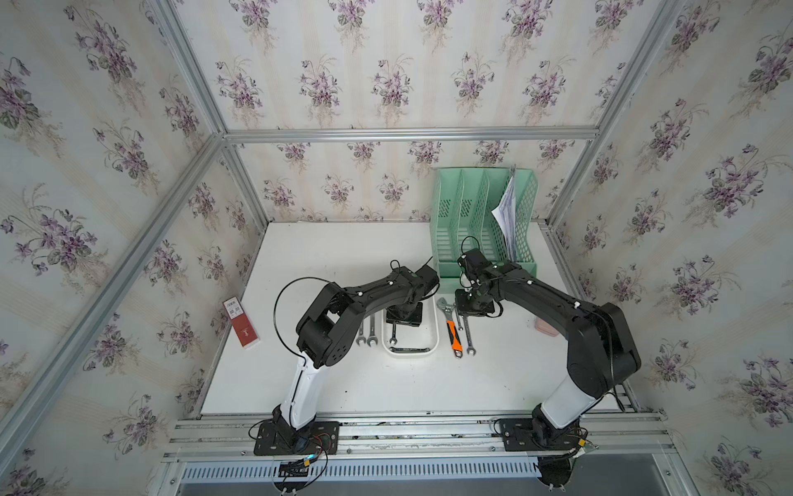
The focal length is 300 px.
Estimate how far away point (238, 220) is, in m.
1.097
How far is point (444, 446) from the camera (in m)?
0.737
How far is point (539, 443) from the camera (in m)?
0.718
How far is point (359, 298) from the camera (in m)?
0.570
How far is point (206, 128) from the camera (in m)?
0.908
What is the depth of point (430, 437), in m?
0.761
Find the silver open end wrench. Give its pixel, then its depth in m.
(471, 349), 0.894 m
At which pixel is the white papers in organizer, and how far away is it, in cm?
(505, 211), 88.3 cm
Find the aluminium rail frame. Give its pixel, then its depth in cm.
(371, 445), 74.1 cm
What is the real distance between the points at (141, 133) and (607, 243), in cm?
131.8
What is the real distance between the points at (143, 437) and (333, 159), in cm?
90.2
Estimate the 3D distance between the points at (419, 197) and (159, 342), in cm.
90.9
